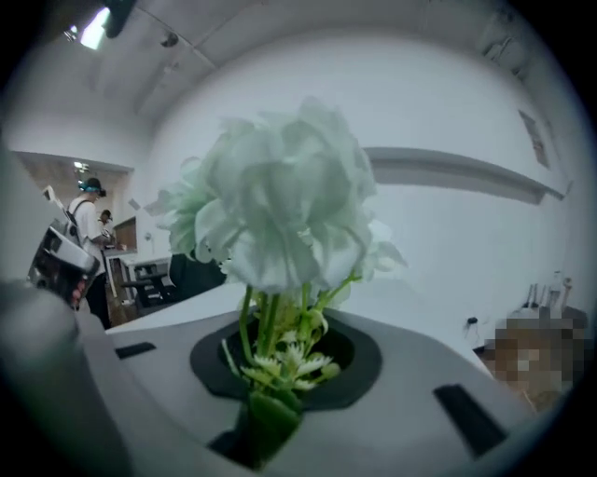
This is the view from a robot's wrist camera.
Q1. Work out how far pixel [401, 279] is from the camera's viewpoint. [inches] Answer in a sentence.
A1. Measured from the camera, pixel [401, 279] is 27.7 inches away.

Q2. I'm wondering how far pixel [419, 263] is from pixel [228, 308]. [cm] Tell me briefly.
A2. Straight-line distance, pixel [228, 308] to pixel [419, 263]: 103.7 centimeters.

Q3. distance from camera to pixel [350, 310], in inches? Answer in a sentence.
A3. The camera sees pixel [350, 310] at a depth of 18.4 inches.

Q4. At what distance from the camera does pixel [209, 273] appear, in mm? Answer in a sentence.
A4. Pixel [209, 273] has a depth from the camera of 909 millimeters.

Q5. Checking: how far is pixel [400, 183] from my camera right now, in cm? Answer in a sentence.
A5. The z-distance from the camera to pixel [400, 183] is 69.0 centimeters.

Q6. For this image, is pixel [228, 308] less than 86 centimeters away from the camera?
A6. Yes

